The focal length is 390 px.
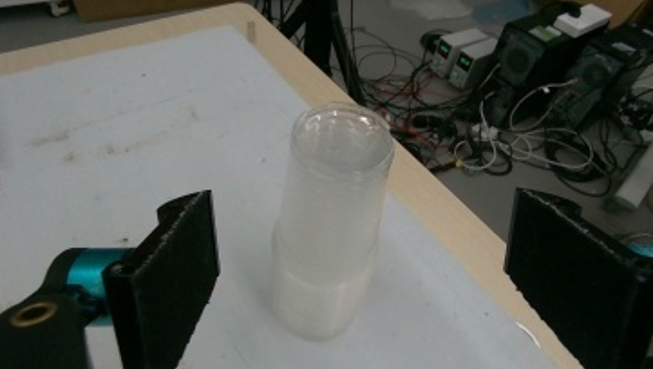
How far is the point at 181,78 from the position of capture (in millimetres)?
497

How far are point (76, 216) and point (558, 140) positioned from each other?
1587 millimetres

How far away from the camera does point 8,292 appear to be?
30.2 centimetres

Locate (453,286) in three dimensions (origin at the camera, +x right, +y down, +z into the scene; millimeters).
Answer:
(111, 90, 346)

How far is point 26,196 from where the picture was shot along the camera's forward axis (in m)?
0.36

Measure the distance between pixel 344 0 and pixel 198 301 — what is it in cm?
227.3

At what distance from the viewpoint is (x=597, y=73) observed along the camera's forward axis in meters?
1.32

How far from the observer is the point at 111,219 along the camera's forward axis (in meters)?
0.35

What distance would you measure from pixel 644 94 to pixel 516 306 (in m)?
1.89

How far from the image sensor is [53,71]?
483 mm

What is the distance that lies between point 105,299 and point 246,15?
2.168 ft

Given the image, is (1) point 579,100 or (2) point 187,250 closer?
(2) point 187,250

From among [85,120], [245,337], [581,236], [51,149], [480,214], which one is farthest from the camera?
[480,214]

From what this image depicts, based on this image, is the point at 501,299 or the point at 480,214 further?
the point at 480,214

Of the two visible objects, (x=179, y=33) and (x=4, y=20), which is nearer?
(x=179, y=33)

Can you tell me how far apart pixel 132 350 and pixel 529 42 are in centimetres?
147.6

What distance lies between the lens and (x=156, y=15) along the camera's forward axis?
1.79 meters

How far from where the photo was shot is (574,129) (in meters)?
1.48

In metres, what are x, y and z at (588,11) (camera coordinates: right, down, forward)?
(0.879, -0.579, 1.340)

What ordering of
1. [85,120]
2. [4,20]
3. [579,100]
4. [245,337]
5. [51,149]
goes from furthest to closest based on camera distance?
[4,20] > [579,100] > [85,120] > [51,149] > [245,337]

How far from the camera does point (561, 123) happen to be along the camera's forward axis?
1.50 m

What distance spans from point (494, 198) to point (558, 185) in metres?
0.26

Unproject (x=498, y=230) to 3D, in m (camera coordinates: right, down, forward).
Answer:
(0.533, 0.144, 1.224)
